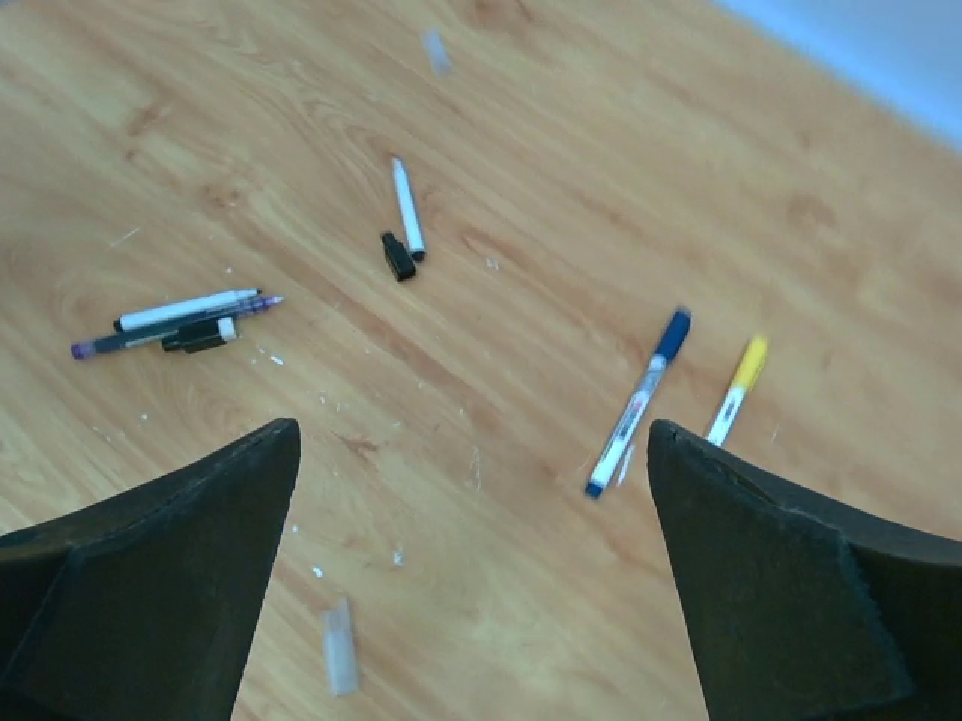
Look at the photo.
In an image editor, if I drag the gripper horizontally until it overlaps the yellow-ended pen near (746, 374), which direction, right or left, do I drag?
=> right
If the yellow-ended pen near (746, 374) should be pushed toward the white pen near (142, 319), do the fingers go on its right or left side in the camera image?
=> right
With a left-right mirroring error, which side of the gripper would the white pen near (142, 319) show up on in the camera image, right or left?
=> right
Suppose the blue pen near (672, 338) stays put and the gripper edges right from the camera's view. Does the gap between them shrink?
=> yes
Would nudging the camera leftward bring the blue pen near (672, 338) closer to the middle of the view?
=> no
